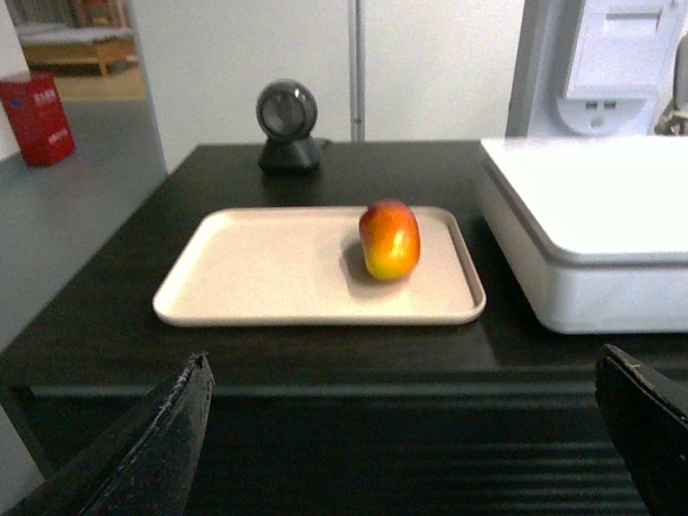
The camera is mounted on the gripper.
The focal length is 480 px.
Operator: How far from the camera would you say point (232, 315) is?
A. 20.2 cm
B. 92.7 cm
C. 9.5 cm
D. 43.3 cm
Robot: D
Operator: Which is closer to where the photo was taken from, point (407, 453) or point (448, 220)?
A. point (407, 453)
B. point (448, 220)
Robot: A
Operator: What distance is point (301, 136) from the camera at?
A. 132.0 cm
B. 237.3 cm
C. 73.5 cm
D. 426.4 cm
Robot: C
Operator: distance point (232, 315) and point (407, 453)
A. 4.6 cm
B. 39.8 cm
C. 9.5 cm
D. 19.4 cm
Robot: D
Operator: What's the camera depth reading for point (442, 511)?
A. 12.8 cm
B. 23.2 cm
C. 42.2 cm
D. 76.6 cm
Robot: C
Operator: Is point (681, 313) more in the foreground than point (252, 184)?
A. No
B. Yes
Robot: B
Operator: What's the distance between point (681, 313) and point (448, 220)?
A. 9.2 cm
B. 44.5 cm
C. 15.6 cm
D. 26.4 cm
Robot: D
